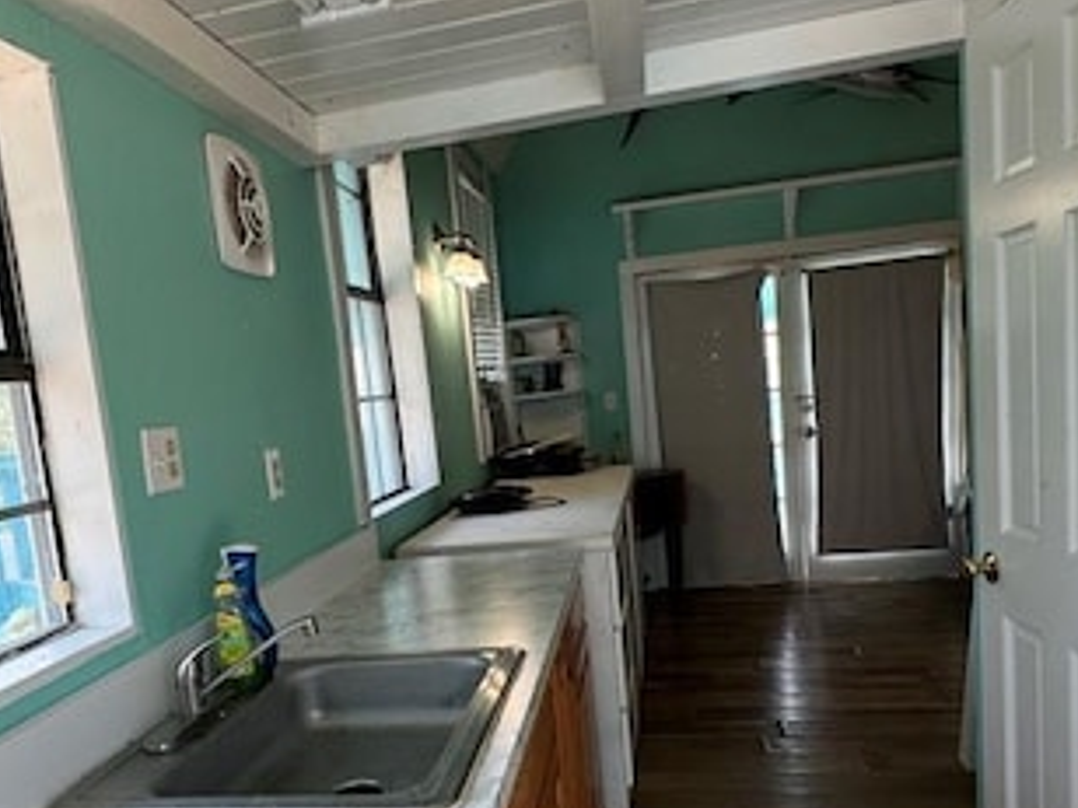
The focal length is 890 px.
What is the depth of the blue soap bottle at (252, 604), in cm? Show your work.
Edge pixels: (235, 544), (265, 682)
Actual span ≈ 26.3 cm
Span in pixels = √((265 - 235)² + (682 - 544)²) = 141 px
Depth = focal length × actual span / span in pixels = 890 × 26.3 / 141 = 166.0 cm
